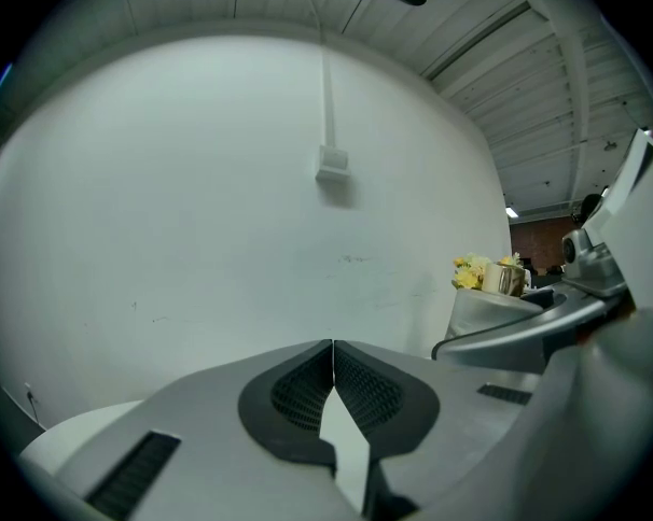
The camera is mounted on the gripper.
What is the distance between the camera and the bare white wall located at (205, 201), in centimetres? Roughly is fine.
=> Approximately 32 centimetres.
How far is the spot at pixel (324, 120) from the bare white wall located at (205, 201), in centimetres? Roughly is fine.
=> approx 43 centimetres
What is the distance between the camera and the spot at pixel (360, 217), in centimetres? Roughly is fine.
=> Looks like 45 centimetres.
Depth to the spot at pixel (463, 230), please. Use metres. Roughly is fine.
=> The camera is 0.66 metres from the spot at pixel (463, 230).
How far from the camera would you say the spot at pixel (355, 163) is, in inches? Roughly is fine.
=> Close to 18 inches.
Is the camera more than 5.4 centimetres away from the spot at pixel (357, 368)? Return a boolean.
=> true
